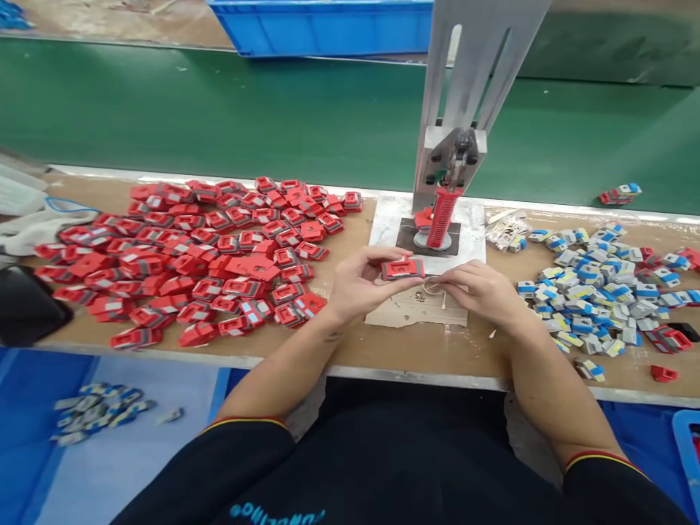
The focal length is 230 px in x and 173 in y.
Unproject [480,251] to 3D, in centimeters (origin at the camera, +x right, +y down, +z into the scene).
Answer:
(21.9, -2.5, 34.7)

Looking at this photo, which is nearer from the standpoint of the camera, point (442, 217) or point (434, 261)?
point (442, 217)

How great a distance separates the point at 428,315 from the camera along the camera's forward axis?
0.335 meters

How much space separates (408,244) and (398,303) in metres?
0.124

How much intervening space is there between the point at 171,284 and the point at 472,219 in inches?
19.50

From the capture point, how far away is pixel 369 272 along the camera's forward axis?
0.955ft

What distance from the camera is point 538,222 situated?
1.181 feet

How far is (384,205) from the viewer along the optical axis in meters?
0.418

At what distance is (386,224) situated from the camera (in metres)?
0.401

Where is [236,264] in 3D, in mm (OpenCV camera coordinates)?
(-173, 4, 412)

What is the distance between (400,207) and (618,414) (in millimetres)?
616

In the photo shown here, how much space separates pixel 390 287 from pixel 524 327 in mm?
171

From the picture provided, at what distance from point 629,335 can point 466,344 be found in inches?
9.35

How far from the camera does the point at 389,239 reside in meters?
0.390

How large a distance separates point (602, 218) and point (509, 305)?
360 millimetres

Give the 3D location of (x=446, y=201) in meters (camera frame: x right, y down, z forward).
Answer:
(0.091, -0.077, 0.202)

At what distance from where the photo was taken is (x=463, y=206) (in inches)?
15.10

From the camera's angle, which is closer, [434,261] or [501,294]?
[501,294]

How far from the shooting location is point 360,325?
354mm

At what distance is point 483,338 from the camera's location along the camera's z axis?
0.310 metres
